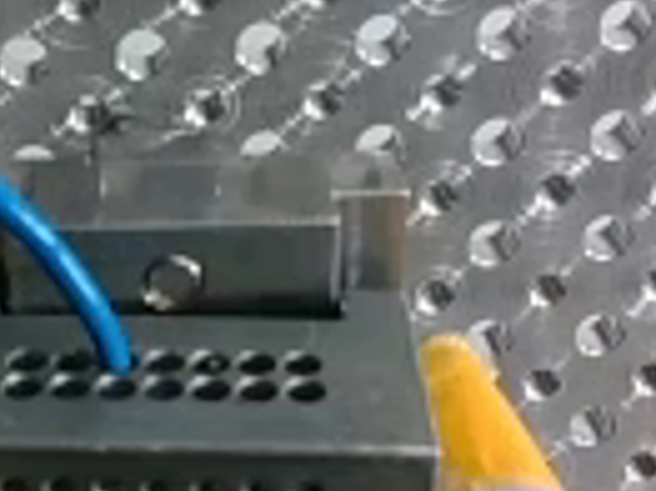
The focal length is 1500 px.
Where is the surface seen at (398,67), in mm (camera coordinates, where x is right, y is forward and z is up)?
(12, 259, 30)

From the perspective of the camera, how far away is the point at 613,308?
289 mm

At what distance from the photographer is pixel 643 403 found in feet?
0.986

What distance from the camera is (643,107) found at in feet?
0.885

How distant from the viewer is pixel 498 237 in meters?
0.281

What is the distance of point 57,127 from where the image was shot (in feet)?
0.839

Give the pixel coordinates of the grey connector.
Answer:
[162,423]

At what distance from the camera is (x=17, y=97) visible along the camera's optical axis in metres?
0.252

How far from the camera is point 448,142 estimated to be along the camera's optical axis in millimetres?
268

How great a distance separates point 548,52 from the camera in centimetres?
26.2
